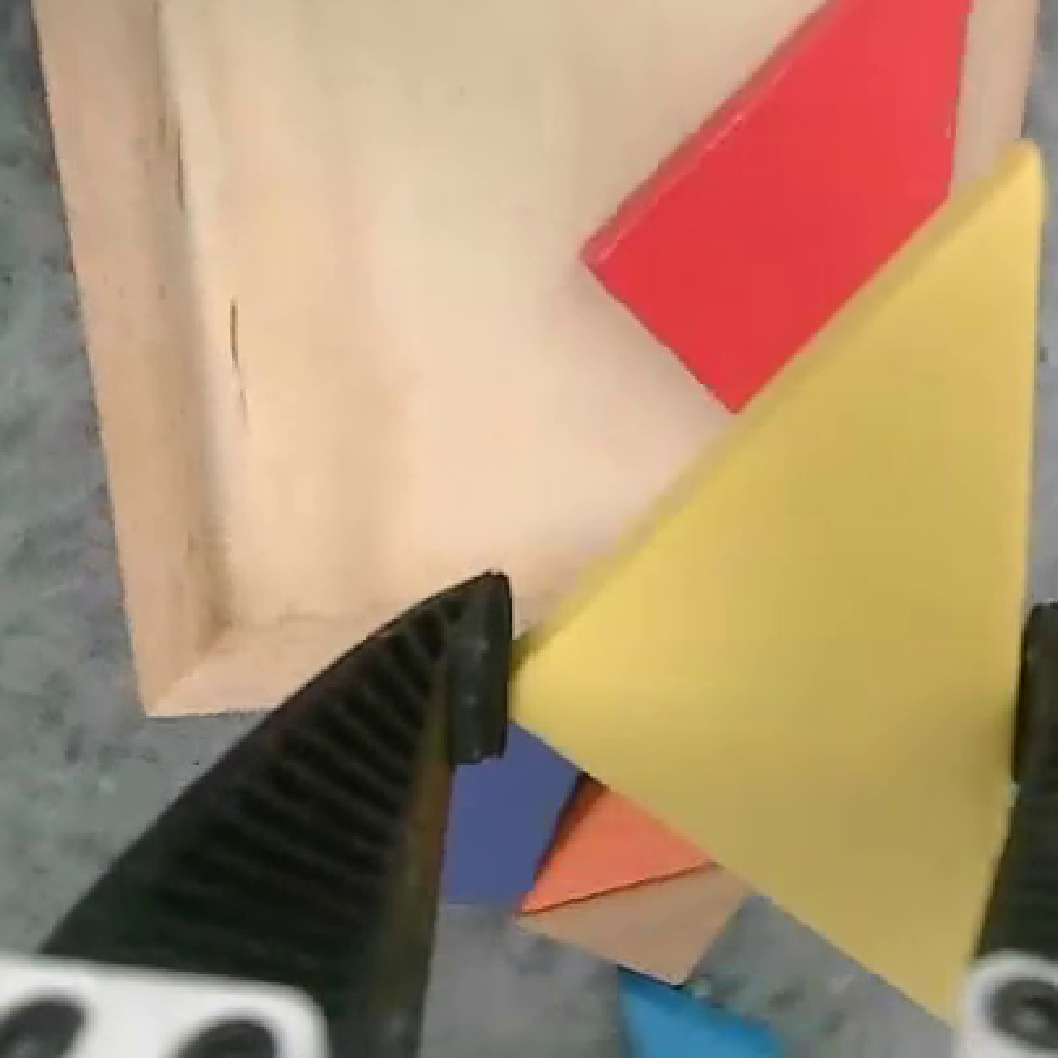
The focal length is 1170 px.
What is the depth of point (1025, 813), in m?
0.092
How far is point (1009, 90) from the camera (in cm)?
16.5
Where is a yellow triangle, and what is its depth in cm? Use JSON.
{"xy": [826, 670], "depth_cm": 11.2}
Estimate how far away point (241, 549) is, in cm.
16.7
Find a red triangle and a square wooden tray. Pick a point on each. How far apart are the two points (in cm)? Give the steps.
Red triangle: pixel (813, 197), depth ≈ 16.4 cm
Square wooden tray: pixel (356, 275), depth ≈ 15.9 cm
Offset across the image ≈ 6.3 cm
Depth offset = 16.4 - 15.9 = 0.5 cm
Distance = √(offset across the image² + depth offset²) = √(6.3² + 0.5²) = 6.3 cm
